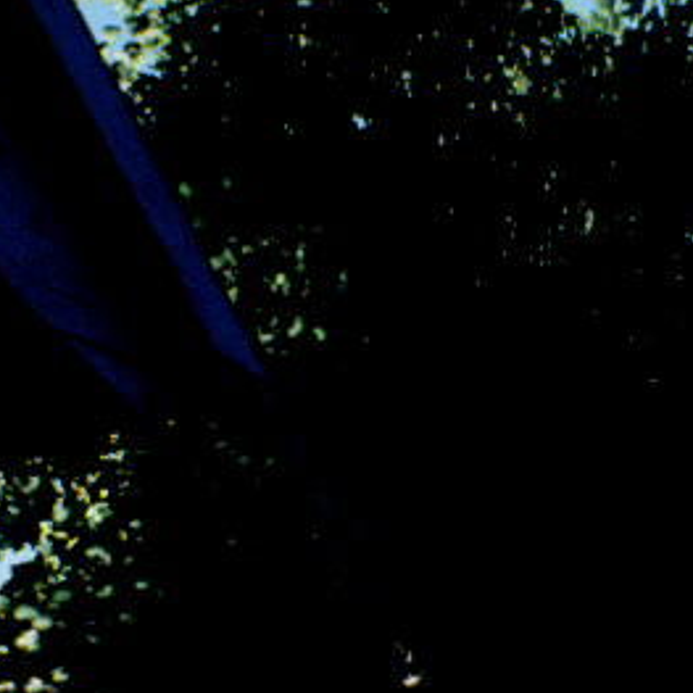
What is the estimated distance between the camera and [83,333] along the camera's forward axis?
881mm

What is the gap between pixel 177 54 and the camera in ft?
41.5

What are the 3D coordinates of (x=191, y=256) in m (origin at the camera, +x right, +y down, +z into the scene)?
(-0.16, -0.09, 0.95)

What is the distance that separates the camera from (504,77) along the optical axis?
66.1 feet

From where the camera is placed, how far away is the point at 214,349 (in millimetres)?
940

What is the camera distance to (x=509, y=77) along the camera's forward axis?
20.2m

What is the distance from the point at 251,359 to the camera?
1009 millimetres

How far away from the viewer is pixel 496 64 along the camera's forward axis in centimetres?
2018

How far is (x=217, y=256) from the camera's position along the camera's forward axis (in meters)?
9.57

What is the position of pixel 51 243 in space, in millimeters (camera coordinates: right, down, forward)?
(-286, -95, 884)

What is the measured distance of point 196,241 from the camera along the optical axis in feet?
3.20
